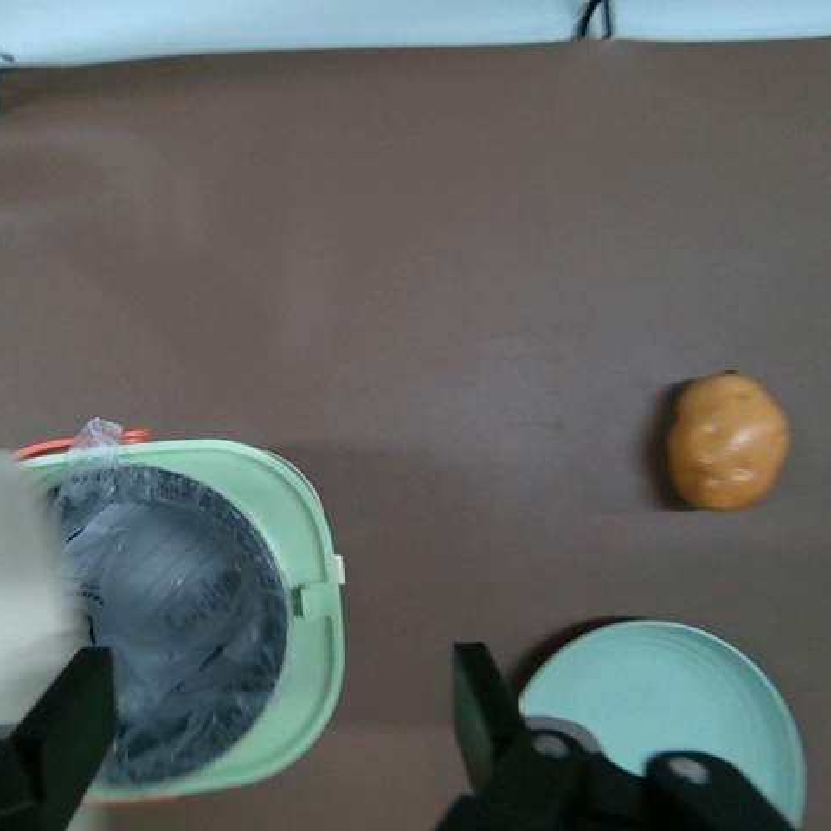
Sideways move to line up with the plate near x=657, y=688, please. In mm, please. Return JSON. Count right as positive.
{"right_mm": 232}
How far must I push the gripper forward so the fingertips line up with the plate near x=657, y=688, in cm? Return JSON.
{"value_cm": 28.1}
